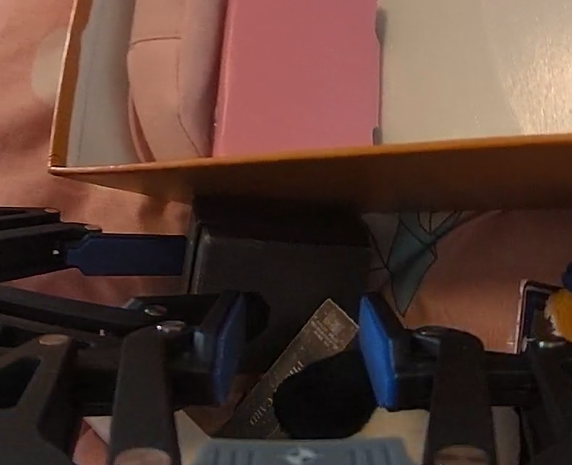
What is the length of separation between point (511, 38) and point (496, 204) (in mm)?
80

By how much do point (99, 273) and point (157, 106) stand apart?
0.074m

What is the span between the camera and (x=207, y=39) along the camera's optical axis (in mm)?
213

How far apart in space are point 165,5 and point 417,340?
0.178 m

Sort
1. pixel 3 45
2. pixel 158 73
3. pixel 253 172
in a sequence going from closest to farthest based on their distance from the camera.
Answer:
pixel 253 172, pixel 158 73, pixel 3 45

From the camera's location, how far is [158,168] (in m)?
0.173

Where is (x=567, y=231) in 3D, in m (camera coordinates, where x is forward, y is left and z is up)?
(0.201, -0.115, -0.002)

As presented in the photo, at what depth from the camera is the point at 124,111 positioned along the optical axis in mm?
224

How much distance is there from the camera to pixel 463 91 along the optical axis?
0.756 feet

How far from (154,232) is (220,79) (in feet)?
0.316

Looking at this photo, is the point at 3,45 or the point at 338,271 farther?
the point at 3,45

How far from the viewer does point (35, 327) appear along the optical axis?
13.7cm

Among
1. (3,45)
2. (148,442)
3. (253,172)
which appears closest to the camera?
(148,442)

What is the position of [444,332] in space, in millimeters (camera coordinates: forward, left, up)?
(100, -30, -19)

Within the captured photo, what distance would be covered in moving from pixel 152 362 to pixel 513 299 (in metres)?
0.167

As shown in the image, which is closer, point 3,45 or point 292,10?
point 292,10

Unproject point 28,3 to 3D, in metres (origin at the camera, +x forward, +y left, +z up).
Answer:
(0.265, 0.149, 0.127)

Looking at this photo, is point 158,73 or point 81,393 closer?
point 81,393

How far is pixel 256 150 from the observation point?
214 mm

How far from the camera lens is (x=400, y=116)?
0.801 feet

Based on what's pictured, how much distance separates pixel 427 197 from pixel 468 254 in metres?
0.041

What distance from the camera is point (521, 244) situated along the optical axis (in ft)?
0.693

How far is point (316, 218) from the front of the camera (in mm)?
227
